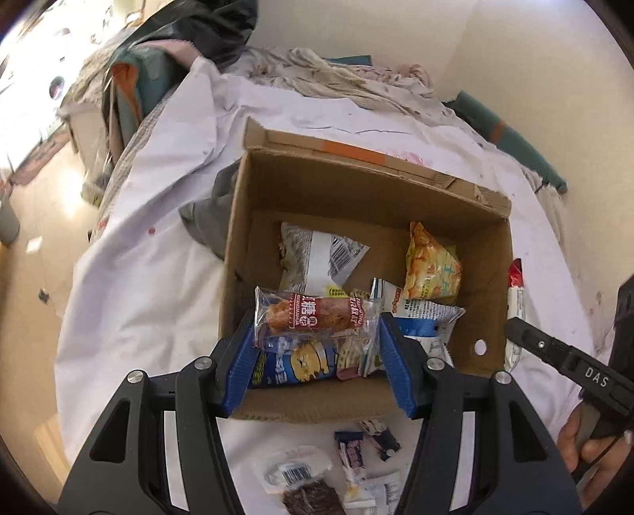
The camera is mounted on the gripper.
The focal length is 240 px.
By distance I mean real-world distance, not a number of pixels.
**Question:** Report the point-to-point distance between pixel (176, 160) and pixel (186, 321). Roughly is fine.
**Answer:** 25 cm

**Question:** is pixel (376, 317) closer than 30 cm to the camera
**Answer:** Yes

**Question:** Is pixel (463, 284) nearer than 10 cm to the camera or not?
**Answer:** No

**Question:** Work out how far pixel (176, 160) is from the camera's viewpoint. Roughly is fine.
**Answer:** 32 cm

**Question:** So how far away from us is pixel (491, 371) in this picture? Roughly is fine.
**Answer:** 20 cm

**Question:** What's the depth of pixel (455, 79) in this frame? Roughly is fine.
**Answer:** 121 cm

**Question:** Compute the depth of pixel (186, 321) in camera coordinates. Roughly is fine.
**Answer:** 22 cm

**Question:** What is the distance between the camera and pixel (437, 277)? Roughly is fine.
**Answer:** 23 cm

